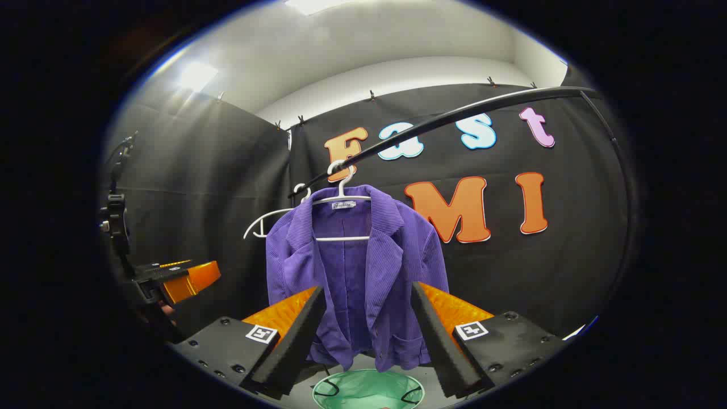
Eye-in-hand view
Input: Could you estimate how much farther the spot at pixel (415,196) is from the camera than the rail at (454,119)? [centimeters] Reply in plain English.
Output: The front-to-back separation from the rail at (454,119) back to the spot at pixel (415,196) is 64.1 cm.
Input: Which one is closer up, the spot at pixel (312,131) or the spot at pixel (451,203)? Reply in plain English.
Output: Between the spot at pixel (451,203) and the spot at pixel (312,131), the nearer to the camera turns out to be the spot at pixel (451,203).
